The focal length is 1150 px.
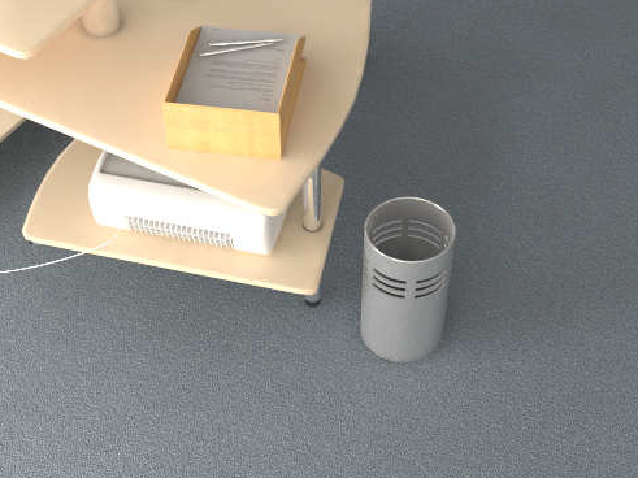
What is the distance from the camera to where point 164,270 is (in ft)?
9.97

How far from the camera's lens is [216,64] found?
2.35m

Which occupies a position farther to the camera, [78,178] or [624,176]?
[624,176]

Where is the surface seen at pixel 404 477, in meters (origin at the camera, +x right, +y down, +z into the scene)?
(0.20, 0.54, 2.61)

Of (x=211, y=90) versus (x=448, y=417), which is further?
(x=448, y=417)

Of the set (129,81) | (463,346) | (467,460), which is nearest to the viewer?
(129,81)

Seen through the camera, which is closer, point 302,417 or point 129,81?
point 129,81

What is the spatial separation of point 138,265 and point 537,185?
1.14 metres

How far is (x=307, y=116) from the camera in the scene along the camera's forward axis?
2.35 metres

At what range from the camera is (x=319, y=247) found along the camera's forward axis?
8.91ft

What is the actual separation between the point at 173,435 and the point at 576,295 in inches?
43.2

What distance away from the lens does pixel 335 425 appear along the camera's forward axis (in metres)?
2.70

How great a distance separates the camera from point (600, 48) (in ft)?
12.1

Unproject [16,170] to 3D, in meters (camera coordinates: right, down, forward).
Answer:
(-0.86, -0.19, 3.30)

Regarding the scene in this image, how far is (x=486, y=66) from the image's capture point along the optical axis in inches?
143

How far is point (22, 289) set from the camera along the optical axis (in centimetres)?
300

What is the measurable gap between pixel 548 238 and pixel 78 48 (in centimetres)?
136

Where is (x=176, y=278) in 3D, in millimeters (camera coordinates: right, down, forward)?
(-375, 105, 3022)

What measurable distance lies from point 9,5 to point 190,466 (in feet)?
3.55

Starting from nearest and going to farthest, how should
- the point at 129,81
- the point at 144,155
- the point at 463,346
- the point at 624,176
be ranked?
1. the point at 144,155
2. the point at 129,81
3. the point at 463,346
4. the point at 624,176

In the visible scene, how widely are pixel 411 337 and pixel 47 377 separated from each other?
2.92 feet

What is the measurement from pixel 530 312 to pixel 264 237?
77cm

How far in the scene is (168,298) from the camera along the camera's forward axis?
117 inches
